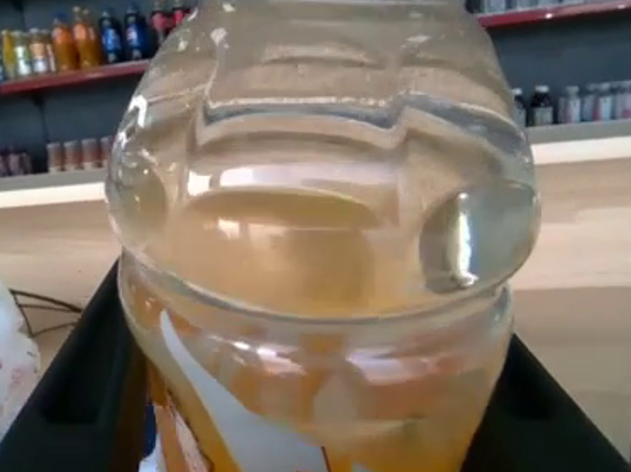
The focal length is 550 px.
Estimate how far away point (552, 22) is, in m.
1.816
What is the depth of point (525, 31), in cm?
184.0
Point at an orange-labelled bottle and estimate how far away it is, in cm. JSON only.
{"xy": [65, 48], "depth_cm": 203.7}
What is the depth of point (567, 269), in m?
0.584
